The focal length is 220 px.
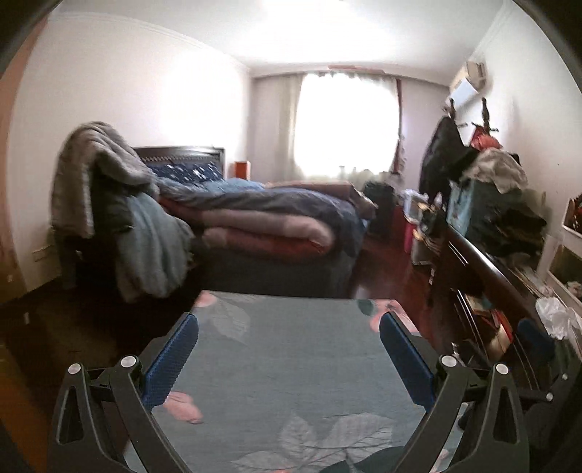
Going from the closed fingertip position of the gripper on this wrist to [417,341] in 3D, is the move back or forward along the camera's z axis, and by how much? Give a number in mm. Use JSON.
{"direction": "back", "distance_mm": 52}

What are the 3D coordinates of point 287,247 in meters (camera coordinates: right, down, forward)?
(0.002, -0.008, 0.806)

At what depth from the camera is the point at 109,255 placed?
562 millimetres

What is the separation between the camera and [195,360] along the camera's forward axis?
1.224 ft

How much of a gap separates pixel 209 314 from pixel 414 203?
250.5 centimetres

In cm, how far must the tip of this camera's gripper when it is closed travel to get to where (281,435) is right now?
27.1

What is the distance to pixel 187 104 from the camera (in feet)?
7.012

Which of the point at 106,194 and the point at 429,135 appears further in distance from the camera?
the point at 429,135

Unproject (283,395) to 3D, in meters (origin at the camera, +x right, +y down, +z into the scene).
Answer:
(-0.005, 0.248, 0.322)

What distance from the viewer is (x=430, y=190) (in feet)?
5.032

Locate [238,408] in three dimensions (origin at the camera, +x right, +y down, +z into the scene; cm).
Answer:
(-7.8, 25.7, 28.8)

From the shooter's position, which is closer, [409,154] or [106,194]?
[106,194]

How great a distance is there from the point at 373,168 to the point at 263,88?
230.3 centimetres

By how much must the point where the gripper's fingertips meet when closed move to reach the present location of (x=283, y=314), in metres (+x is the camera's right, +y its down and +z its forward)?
(-0.009, 0.126, 0.410)

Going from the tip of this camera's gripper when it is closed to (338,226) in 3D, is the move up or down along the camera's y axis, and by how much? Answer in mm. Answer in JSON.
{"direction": "up", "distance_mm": 117}

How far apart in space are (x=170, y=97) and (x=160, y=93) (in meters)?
0.164

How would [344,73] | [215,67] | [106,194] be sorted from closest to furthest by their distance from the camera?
[106,194]
[215,67]
[344,73]

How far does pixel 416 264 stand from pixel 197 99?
3330 mm

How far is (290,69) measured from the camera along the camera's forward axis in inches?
107.72

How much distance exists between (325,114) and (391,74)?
4.128ft

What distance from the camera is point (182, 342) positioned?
93 millimetres

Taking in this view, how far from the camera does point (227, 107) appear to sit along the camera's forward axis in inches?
109.37

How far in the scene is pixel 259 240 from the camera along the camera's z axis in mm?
853

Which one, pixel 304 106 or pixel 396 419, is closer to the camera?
pixel 396 419

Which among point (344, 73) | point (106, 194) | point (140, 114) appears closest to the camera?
point (106, 194)

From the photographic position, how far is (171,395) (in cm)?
28.4

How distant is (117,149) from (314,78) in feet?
11.095
